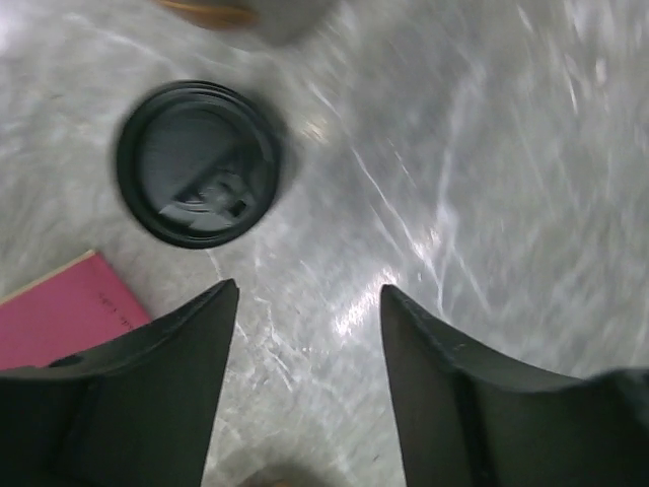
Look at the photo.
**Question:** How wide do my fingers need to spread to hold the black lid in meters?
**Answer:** 0.091

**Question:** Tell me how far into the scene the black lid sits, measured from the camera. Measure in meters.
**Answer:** 0.232

